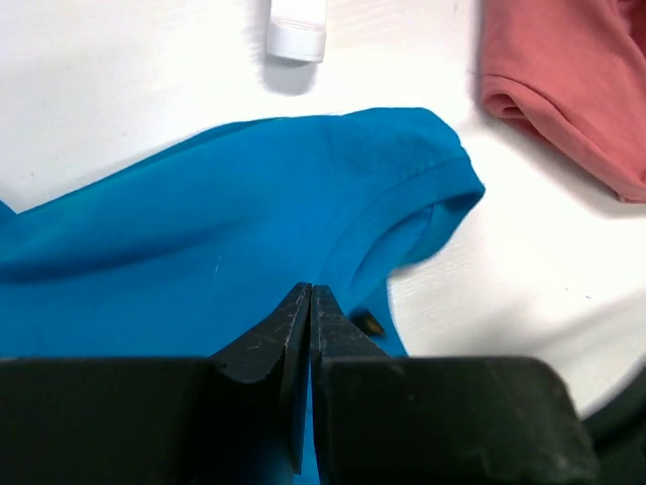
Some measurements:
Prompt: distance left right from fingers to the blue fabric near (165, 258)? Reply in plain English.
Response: With respect to the gripper tips, the lateral displacement of the blue fabric is 6.5 centimeters to the left.

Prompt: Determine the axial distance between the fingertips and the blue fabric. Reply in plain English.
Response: Measured along the approach axis, the fingertips are short of the blue fabric by 2.4 centimeters.

